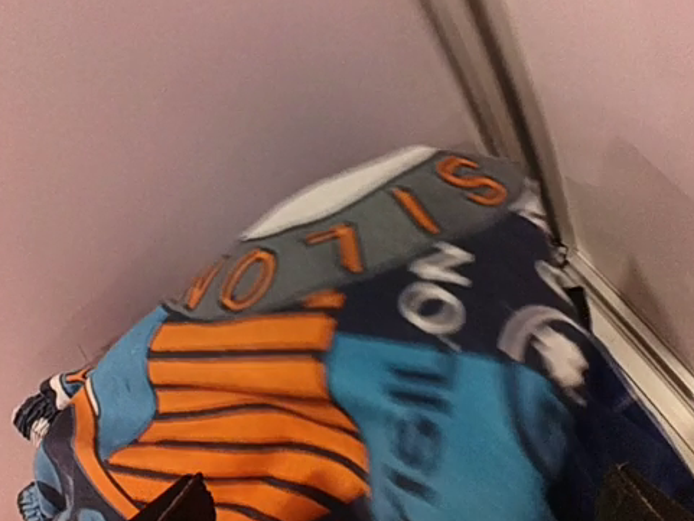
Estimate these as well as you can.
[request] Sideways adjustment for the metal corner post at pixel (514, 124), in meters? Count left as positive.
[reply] -0.062
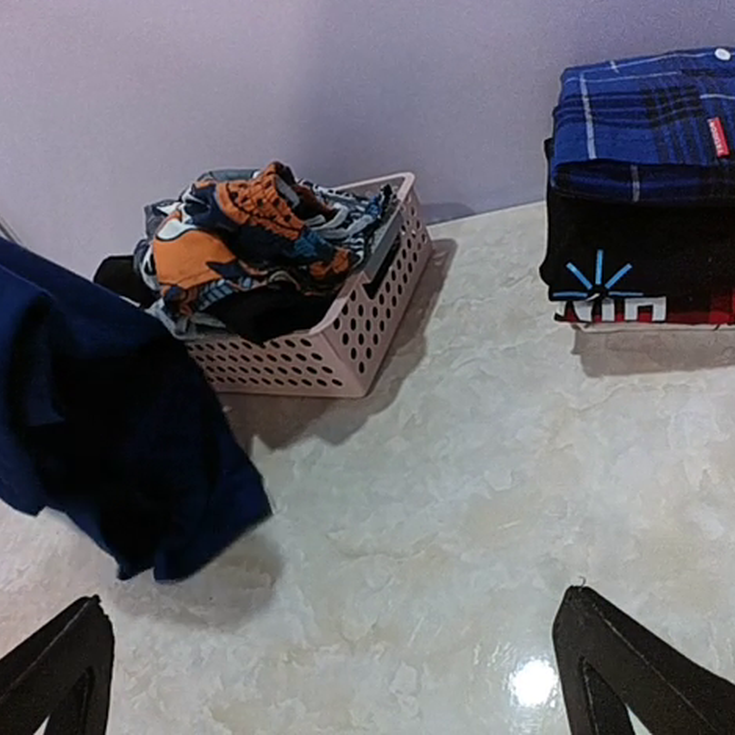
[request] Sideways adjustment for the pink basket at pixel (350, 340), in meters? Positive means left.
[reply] -0.016
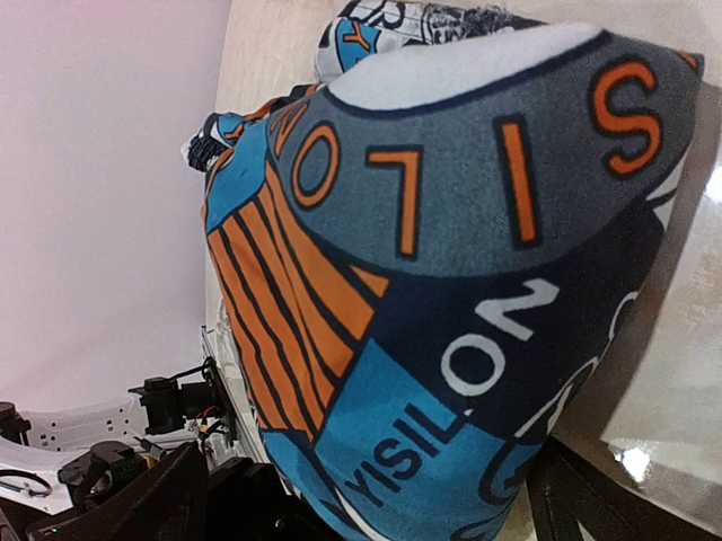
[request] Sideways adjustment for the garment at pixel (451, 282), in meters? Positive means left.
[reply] -0.014
